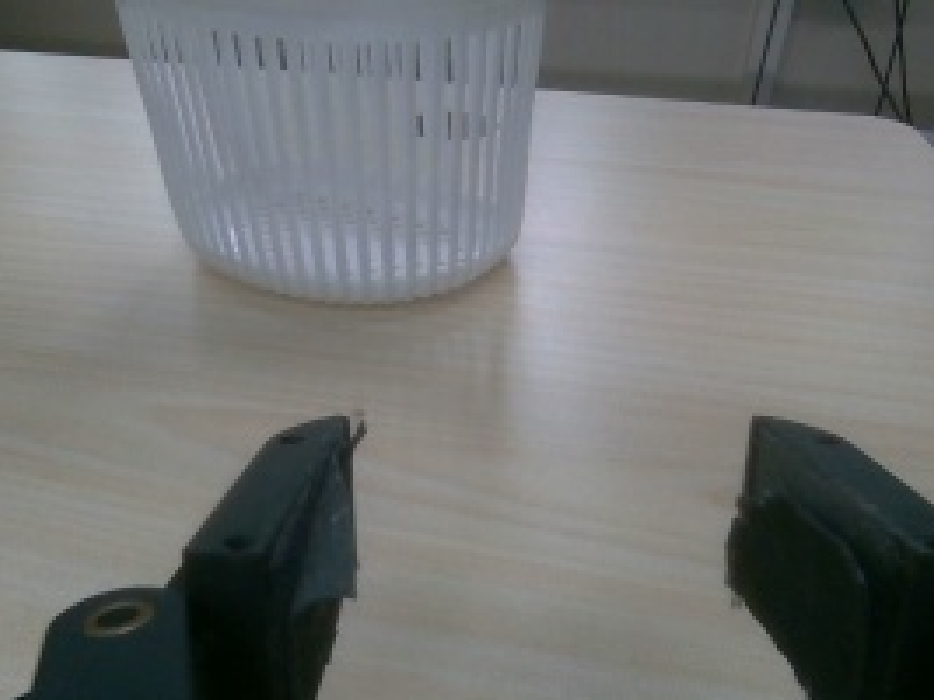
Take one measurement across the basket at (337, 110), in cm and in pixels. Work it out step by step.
Physical size ≈ 11.6 cm
Opposite edges: (159, 152), (526, 152)
Size in the image = 526 - 159 = 367 px
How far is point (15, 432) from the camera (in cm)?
19.8
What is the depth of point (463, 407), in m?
0.212
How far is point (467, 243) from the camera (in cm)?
24.8
